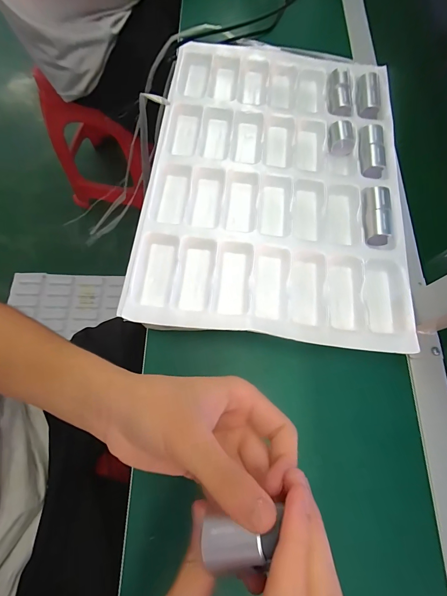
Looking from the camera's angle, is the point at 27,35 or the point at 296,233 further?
the point at 27,35

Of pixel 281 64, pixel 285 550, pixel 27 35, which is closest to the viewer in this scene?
pixel 285 550

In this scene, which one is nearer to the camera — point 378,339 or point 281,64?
point 378,339

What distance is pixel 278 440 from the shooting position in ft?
0.634

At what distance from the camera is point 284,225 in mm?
382

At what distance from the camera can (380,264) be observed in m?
0.364

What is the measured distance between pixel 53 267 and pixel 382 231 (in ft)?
3.566

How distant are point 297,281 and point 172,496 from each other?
0.881ft

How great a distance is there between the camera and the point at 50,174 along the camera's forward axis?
1114 mm

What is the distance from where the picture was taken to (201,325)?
1.038 ft

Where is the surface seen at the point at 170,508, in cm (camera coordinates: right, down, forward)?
(-5.3, 20.9, 29.7)

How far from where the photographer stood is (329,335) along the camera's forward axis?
1.077 ft

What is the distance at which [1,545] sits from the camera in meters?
0.320

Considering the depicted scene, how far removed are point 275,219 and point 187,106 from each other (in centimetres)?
21.7

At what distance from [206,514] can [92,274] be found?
104.7 centimetres

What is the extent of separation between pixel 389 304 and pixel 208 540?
0.982 feet

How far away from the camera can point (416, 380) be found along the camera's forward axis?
13.33 inches

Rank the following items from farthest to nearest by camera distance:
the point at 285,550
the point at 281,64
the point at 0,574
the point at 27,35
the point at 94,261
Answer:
the point at 94,261, the point at 27,35, the point at 281,64, the point at 0,574, the point at 285,550

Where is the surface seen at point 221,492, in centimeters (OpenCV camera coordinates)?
(-0.1, 10.1, 15.5)

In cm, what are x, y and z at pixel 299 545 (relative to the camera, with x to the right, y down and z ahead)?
(3.4, 11.2, 13.5)

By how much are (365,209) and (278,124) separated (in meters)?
0.183

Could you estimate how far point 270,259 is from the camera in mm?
370

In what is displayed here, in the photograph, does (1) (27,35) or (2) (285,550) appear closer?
(2) (285,550)
